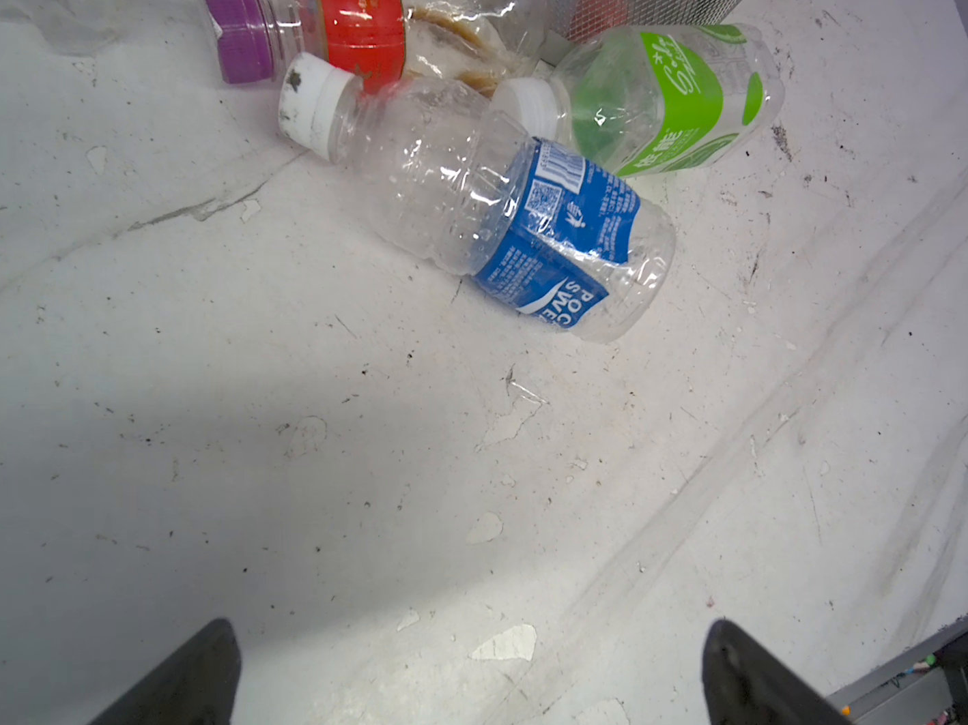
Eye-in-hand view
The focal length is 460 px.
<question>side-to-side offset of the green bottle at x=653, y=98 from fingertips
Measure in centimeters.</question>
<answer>8.4 centimeters right</answer>
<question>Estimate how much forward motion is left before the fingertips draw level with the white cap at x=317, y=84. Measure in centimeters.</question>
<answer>13.9 centimeters</answer>
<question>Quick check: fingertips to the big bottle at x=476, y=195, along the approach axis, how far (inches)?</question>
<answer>4.9 inches</answer>
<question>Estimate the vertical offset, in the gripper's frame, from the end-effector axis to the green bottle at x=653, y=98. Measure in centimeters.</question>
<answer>10.3 centimeters up</answer>
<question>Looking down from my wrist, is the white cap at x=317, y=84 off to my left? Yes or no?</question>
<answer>yes</answer>
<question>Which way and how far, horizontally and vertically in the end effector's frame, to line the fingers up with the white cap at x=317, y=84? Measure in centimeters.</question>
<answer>5.6 centimeters left / 10.5 centimeters up</answer>
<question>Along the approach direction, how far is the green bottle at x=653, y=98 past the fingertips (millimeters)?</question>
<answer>180 millimeters</answer>
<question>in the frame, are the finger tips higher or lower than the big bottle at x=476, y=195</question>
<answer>lower</answer>
